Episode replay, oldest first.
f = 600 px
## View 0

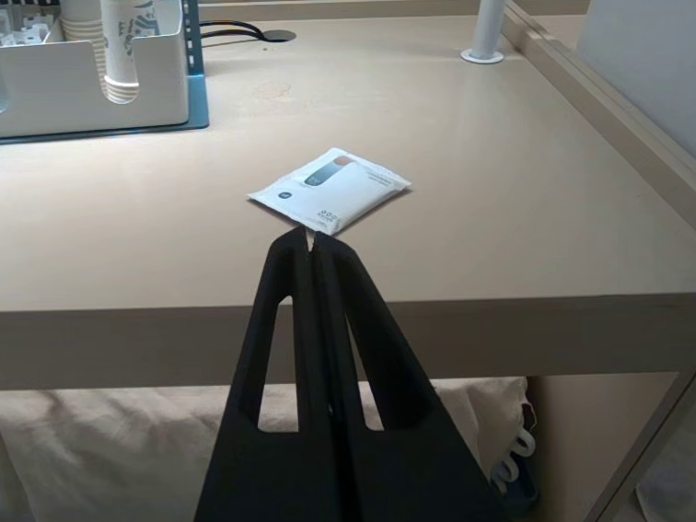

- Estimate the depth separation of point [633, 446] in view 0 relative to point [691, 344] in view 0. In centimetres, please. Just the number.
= 10.6
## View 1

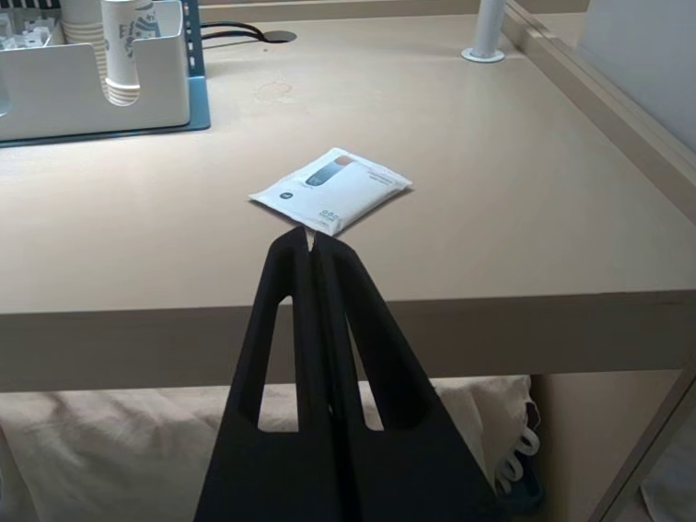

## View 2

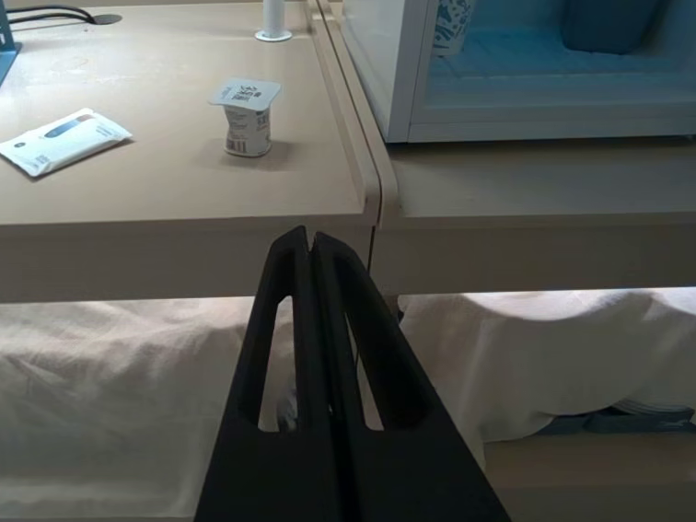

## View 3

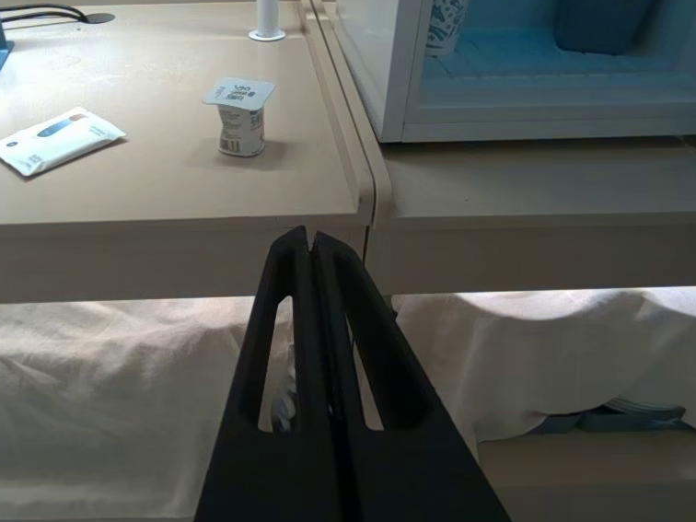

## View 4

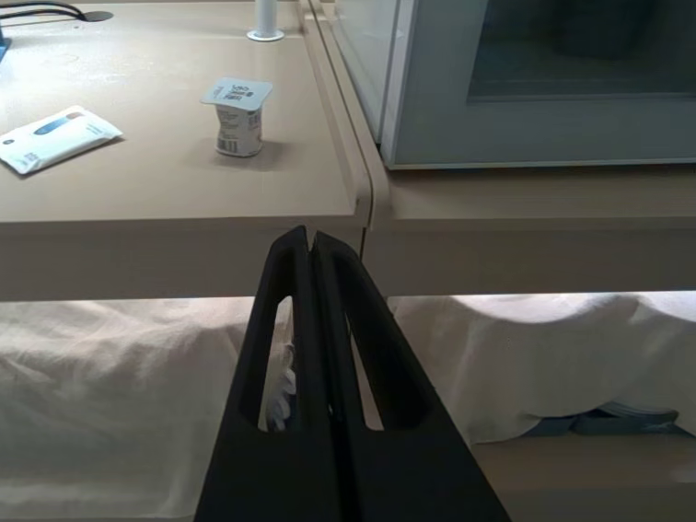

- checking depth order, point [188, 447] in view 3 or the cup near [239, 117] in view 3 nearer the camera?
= cup near [239, 117] in view 3
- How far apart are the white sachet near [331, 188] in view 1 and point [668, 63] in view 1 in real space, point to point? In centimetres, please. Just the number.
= 36.6
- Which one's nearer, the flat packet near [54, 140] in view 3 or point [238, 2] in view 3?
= flat packet near [54, 140] in view 3
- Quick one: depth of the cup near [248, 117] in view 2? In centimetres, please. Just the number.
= 59.3
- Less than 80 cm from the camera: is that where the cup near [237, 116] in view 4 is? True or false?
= True.
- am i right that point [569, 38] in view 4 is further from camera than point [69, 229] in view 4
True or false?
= True.
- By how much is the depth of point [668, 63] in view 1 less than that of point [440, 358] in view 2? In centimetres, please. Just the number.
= 28.2
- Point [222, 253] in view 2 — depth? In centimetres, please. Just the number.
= 55.8
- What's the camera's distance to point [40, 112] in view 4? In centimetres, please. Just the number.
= 66.8
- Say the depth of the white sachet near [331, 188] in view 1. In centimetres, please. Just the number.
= 57.1
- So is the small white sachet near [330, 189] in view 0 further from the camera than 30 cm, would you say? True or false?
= True.
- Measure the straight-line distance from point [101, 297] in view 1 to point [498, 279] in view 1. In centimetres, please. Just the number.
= 30.9
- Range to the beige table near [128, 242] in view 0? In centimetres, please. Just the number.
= 49.7
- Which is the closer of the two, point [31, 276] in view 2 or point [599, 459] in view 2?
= point [31, 276] in view 2
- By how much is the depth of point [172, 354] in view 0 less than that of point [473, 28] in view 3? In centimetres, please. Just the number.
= 32.7
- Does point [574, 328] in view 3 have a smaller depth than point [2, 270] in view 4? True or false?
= False.
